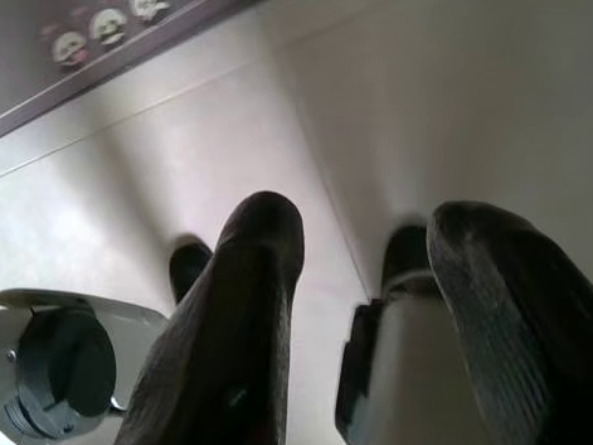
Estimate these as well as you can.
**How far from the camera would you say the surface at (71, 333) is? (Unit: mm) Format: JSON**
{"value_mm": 328}

**Quick one: depth of the surface at (214, 75)? (Unit: mm) Format: JSON**
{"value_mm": 642}

**Let me check the distance from the surface at (125, 0) to the surface at (71, 333). (Unit: mm) Format: JSON**
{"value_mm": 488}

**i need the depth for the surface at (54, 182)
(Unit: mm) Format: JSON**
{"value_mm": 703}

**need distance the surface at (214, 75) to the surface at (385, 32)
(Unit: mm) Format: JSON**
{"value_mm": 221}

**From where this photo was taken, how far away is the surface at (354, 167)? (Unit: mm) Format: JSON**
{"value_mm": 627}

**Estimate how far from the lens the surface at (275, 100) is. (Unit: mm) Format: JSON**
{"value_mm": 634}

